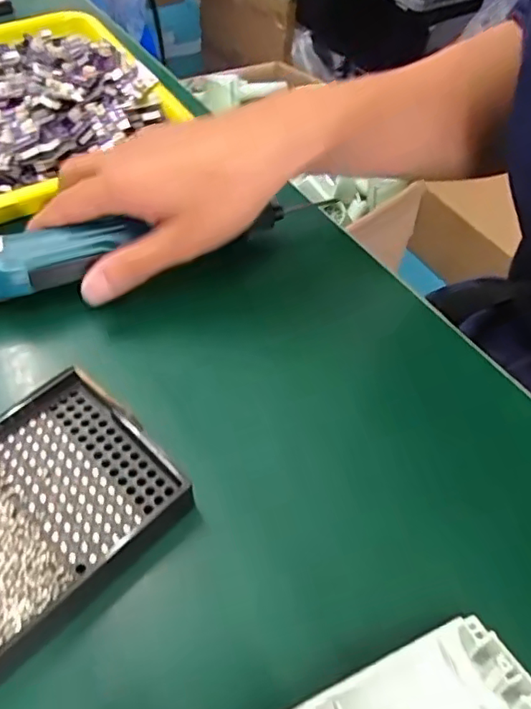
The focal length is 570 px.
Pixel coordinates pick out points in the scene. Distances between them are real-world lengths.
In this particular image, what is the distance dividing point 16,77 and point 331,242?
0.259 meters

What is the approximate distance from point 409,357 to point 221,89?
2.583 ft

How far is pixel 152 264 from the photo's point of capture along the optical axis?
0.998ft

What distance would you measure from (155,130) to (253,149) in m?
0.058

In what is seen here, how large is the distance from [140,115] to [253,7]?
120.0cm

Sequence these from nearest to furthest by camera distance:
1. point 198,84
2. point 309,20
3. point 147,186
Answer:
point 147,186 < point 198,84 < point 309,20

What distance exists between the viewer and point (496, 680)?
22.3cm

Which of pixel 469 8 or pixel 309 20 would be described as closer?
pixel 469 8

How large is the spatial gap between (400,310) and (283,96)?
0.145 meters

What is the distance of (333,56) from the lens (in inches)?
53.49

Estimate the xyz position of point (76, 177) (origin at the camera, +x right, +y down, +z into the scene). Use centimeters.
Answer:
(-11.2, -10.5, 32.6)

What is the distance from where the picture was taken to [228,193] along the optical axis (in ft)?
0.956

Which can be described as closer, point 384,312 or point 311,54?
point 384,312

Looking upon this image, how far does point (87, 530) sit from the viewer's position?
0.784ft

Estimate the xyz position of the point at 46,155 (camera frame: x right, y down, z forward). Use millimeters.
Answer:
(-147, -134, 367)

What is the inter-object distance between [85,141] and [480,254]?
1327mm

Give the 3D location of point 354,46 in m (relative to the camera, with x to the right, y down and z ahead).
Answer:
(0.199, -0.707, 1.331)

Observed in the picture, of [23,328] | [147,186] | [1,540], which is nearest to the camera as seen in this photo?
[1,540]

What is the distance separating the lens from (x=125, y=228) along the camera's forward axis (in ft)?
1.061

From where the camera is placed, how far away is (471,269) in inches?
61.28

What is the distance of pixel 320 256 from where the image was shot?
14.46 inches

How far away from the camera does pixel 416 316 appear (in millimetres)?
364

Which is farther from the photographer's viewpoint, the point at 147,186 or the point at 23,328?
the point at 23,328
